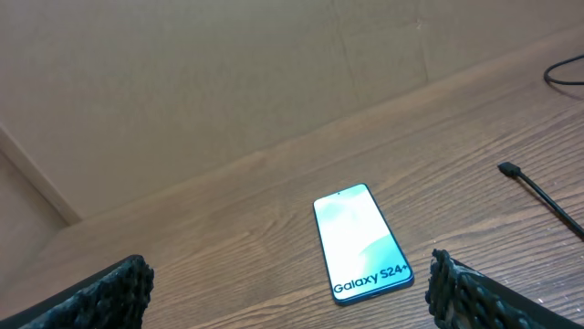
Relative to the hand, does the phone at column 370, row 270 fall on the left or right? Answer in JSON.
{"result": "right"}
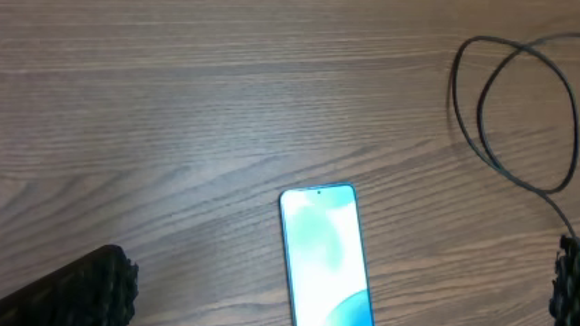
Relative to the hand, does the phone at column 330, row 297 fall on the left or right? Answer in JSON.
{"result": "left"}
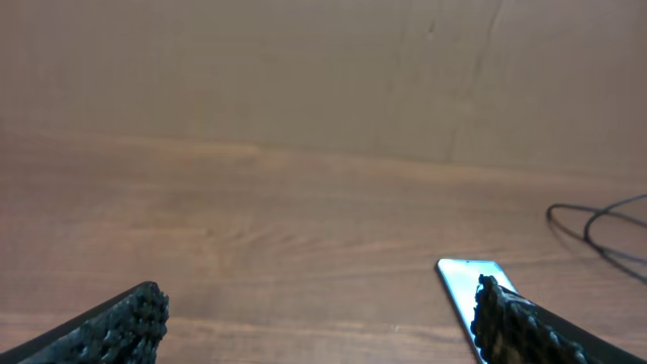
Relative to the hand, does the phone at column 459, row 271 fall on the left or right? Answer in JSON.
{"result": "right"}
